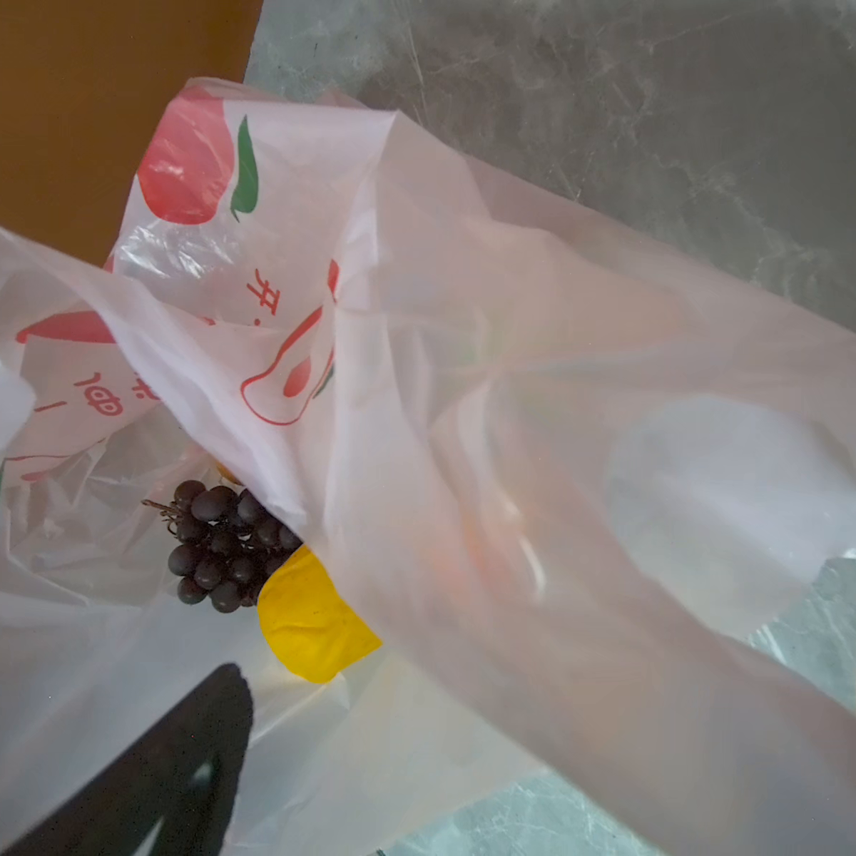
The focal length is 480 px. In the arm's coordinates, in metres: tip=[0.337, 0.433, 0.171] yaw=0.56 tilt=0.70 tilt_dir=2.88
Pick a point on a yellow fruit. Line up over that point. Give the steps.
Yellow fruit: pixel (312, 623)
Going straight down, the gripper lands at: (654, 542)
Error right in the image: about -0.157 m
Error up in the image: about -0.045 m
Image right, in the arm's axes = (cos(yaw), sin(yaw)) = (cos(0.56), sin(0.56)) = (0.847, 0.531)
Image up, in the arm's axes = (-sin(yaw), cos(yaw)) = (-0.531, 0.847)
Move = error right * image right + error up * image up = -0.157 * (0.847, 0.531) + (-0.045) * (-0.531, 0.847) = (-0.109, -0.121) m
Target = tip + move = (0.337, 0.433) + (-0.109, -0.121) = (0.228, 0.312) m
Distance to move = sqrt((-0.109)^2 + (-0.121)^2) = 0.163 m
Lined up already (within 0.02 m)? 0.163 >= 0.02, so no
